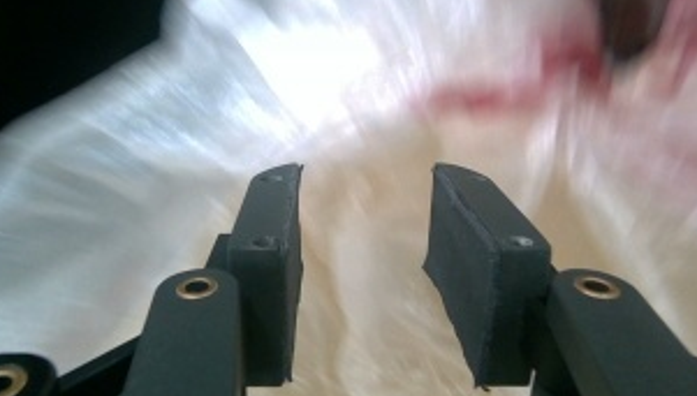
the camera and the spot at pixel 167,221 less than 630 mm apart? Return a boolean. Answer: true
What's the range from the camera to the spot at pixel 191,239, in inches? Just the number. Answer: 10.0
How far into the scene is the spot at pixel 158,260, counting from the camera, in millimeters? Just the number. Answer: 256
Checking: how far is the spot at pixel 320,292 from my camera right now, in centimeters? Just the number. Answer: 22.1
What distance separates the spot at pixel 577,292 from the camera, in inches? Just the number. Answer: 2.9
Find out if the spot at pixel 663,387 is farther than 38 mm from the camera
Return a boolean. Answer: true
